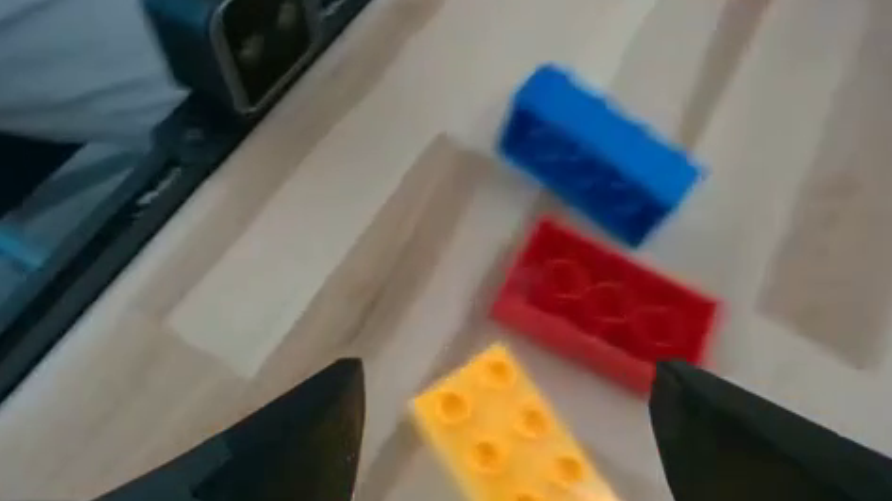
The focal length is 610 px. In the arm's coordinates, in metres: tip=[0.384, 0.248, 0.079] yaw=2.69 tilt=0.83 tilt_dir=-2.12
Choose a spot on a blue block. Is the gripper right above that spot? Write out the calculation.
Blue block: pixel (600, 125)
Spot straight below the gripper: (470, 448)
Offset right in the image ~ 0.040 m
Offset up in the image ~ 0.097 m
Image right, in the arm's axes = (cos(yaw), sin(yaw)) = (cos(2.69), sin(2.69)) = (-0.900, 0.436)
Image up, in the arm's axes = (-sin(yaw), cos(yaw)) = (-0.436, -0.900)
Move = offset right * image right + offset up * image up = 0.040 * (-0.900, 0.436) + 0.097 * (-0.436, -0.900) = (-0.078, -0.070) m
Goal = tip + move = (0.384, 0.248) + (-0.078, -0.070) = (0.306, 0.178) m
Distance to move = sqrt((-0.078)**2 + (-0.070)**2) = 0.105 m
Lined up (within 0.02 m)? 0.105 >= 0.02, so no
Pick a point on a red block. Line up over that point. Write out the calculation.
Red block: pixel (608, 304)
Spot straight below the gripper: (470, 448)
Offset right in the image ~ 0.041 m
Offset up in the image ~ 0.042 m
Image right, in the arm's axes = (cos(yaw), sin(yaw)) = (cos(2.69), sin(2.69)) = (-0.900, 0.436)
Image up, in the arm's axes = (-sin(yaw), cos(yaw)) = (-0.436, -0.900)
Move = offset right * image right + offset up * image up = 0.041 * (-0.900, 0.436) + 0.042 * (-0.436, -0.900) = (-0.055, -0.020) m
Goal = tip + move = (0.384, 0.248) + (-0.055, -0.020) = (0.329, 0.228) m
Distance to move = sqrt((-0.055)**2 + (-0.020)**2) = 0.059 m
Lined up already (within 0.02 m)? 0.059 >= 0.02, so no
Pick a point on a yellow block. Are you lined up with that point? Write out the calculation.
Yellow block: pixel (525, 471)
Spot straight below the gripper: (470, 448)
Offset right in the image ~ 0.014 m
Offset up in the image ~ -0.006 m
Image right, in the arm's axes = (cos(yaw), sin(yaw)) = (cos(2.69), sin(2.69)) = (-0.900, 0.436)
Image up, in the arm's axes = (-sin(yaw), cos(yaw)) = (-0.436, -0.900)
Move = offset right * image right + offset up * image up = 0.014 * (-0.900, 0.436) + (-0.006) * (-0.436, -0.900) = (-0.010, 0.012) m
Goal = tip + move = (0.384, 0.248) + (-0.010, 0.012) = (0.374, 0.260) m
Distance to move = sqrt((-0.010)**2 + 0.012**2) = 0.016 m
Lined up (within 0.02 m)? 0.016 < 0.02, so yes
